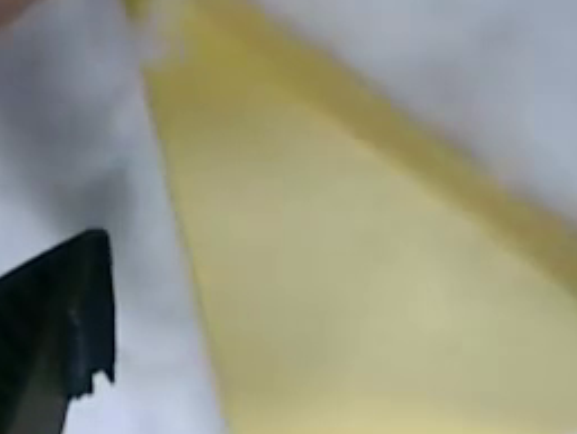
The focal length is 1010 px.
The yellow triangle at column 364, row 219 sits 0.112 m from the camera.
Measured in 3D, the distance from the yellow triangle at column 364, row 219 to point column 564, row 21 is 0.030 m.
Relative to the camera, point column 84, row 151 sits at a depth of 0.113 m.
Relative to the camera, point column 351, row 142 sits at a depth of 0.106 m.
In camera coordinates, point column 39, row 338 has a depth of 0.107 m.
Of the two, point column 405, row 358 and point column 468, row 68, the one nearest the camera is point column 468, row 68.
